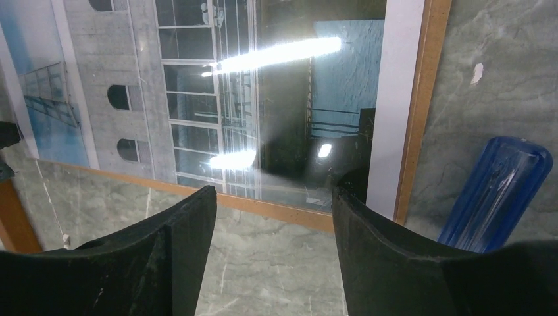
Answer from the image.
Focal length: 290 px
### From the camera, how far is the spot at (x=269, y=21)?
Roughly 138 mm.

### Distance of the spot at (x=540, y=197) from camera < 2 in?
No.

